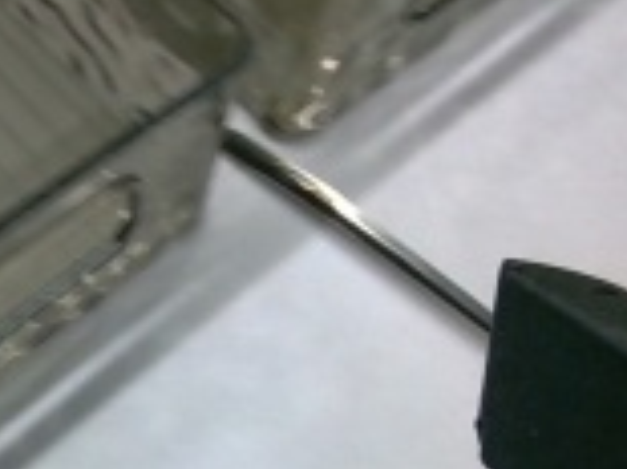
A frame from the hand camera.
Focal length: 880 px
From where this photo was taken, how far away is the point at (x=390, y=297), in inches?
approx. 10 in

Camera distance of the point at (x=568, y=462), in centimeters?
approx. 9 cm

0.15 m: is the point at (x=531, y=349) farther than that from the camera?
no

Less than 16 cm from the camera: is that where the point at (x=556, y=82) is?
no

